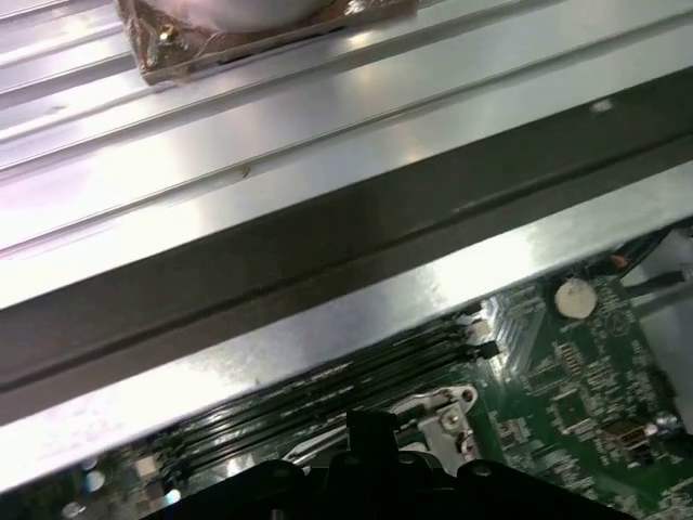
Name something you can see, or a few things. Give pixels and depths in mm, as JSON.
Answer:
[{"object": "metal socket bracket", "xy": [446, 412], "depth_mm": 193}]

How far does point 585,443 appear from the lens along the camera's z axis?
0.20 metres

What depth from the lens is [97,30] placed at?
9.12 inches

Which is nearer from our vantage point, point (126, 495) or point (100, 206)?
point (126, 495)

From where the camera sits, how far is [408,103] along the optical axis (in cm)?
23.3

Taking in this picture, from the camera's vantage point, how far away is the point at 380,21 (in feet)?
0.80

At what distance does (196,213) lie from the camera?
0.21m

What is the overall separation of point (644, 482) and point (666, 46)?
9.33 inches

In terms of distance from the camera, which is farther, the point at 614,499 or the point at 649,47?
the point at 649,47

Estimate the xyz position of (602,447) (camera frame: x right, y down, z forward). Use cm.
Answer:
(12.3, 8.7, 20.3)

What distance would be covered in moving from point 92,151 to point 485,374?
224 mm

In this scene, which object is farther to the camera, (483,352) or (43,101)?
(43,101)

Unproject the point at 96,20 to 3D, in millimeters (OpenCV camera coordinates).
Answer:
(-136, -135, 233)

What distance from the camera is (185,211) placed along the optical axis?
0.21 m

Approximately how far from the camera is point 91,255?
20.7cm

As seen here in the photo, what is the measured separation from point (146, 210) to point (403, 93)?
149 mm

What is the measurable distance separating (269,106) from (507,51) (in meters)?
0.14

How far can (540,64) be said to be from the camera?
0.24 meters
